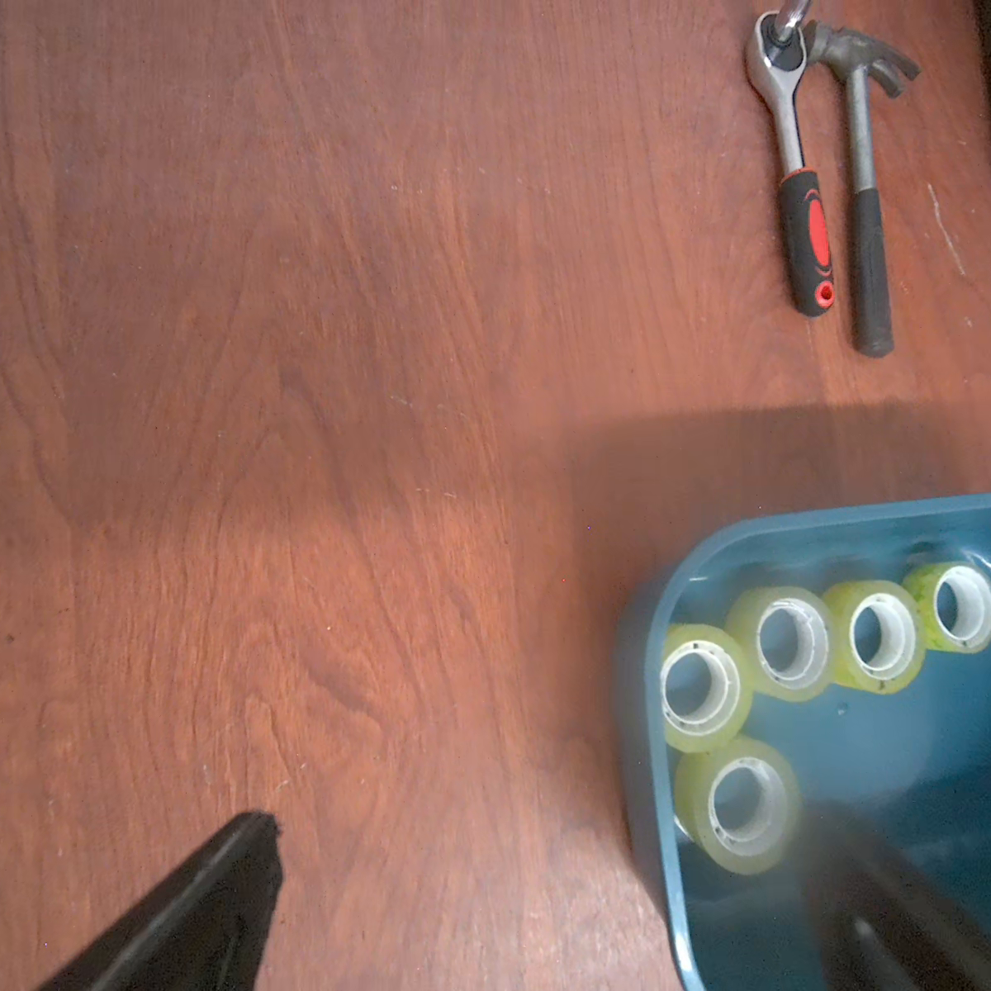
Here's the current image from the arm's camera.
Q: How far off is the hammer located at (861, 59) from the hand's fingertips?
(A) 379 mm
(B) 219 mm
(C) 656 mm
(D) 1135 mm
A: (A) 379 mm
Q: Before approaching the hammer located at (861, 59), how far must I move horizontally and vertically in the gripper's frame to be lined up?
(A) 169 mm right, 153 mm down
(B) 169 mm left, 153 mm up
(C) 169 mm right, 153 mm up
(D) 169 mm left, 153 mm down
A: (C) 169 mm right, 153 mm up
